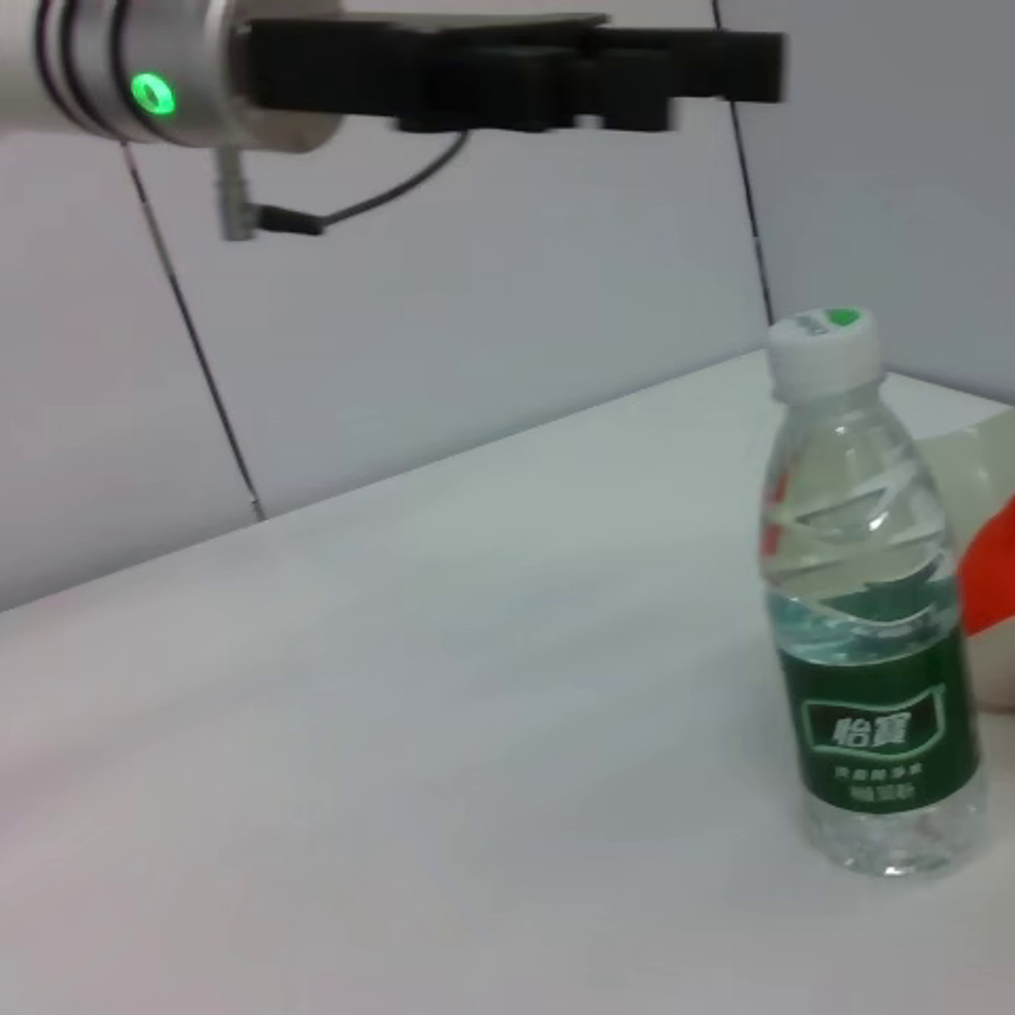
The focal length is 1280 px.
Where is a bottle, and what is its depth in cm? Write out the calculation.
Position in the image: (855, 540)
Endpoints: (814, 311), (913, 873)
Span in the image = √((913 - 814)² + (873 - 311)²) = 571 px
Actual span ≈ 17.8 cm
Depth = focal length · actual span / span in the image = 1280 · 17.8 / 571 = 39.9 cm
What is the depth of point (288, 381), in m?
0.845
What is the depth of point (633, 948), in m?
0.408
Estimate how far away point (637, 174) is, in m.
0.906
